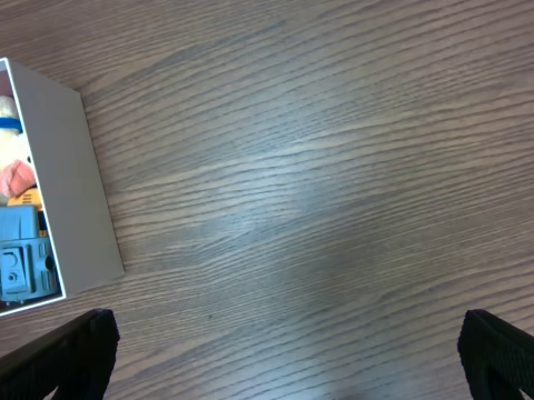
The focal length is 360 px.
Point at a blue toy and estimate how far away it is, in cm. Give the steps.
Location: (25, 276)
Edge pixels: (13, 206), (28, 299)
Span in pixels = √((28 - 13)² + (299 - 206)²) = 94 px
Actual span ≈ 7.8 cm
Depth = focal length × actual span / span in pixels = 360 × 7.8 / 94 = 29.9 cm
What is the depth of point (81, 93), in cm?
36.5
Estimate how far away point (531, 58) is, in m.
0.343
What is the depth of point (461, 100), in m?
0.346
